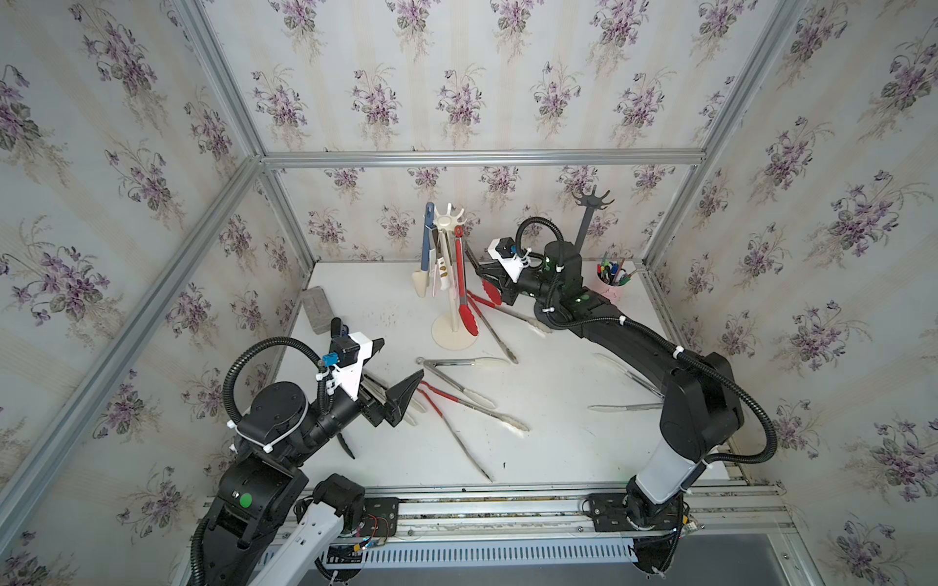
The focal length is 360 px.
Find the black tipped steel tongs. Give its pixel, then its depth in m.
(341, 438), 0.826 m
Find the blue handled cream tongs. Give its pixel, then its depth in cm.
(418, 280), 86.7 cm
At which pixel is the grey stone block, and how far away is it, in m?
(320, 314), 1.051 m
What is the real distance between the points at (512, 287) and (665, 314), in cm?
68.0
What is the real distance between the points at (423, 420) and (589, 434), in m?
0.405
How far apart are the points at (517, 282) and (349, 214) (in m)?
0.664
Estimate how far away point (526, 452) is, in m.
0.841
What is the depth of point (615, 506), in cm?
75.6
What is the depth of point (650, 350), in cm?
52.6
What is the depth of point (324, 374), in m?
0.447
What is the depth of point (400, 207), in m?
1.121
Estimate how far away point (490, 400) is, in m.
0.894
